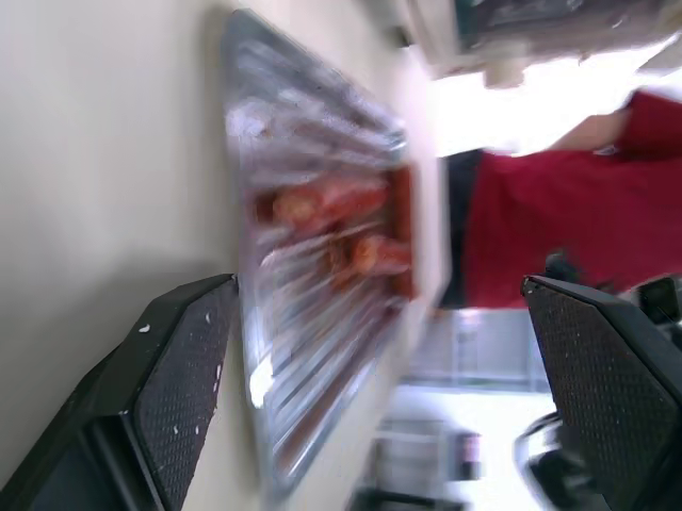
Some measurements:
closer to camera (point x=460, y=40 vs point x=34, y=116) = point x=34, y=116
camera depth of point x=525, y=242 (inches) = 32.9
distance from point x=525, y=242 to point x=34, y=116 (inches) = 34.5
measured depth of point x=480, y=183 (inches) = 33.6
dist point x=158, y=264 to point x=636, y=42 (inches) = 14.5
point x=583, y=291 distance from viewpoint (inches) = 3.2
